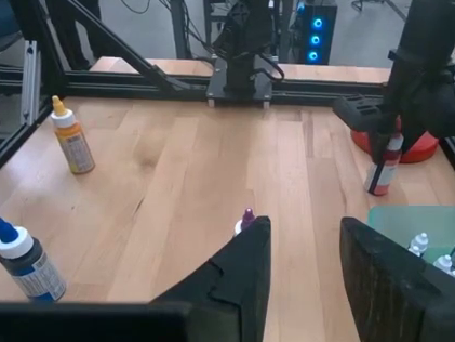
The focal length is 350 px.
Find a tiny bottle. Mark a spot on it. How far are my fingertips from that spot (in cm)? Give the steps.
Where the fingertips would meet: pixel (302, 243), depth ≈ 10.9 cm
Tiny bottle: pixel (69, 129), depth ≈ 48.3 cm
Forward = object depth - fingertip depth = 48.3 - 10.9 = 37.4 cm
Right of the fingertips ≈ -28.5 cm
Down from the fingertips ≈ -9.4 cm
Distance = sqrt(forward^2 + right^2 + down^2) = sqrt(37.4^2 + (-28.5)^2 + (-9.4)^2) = 48.0 cm
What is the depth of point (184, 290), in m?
0.064
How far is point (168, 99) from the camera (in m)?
0.703
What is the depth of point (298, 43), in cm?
267.5
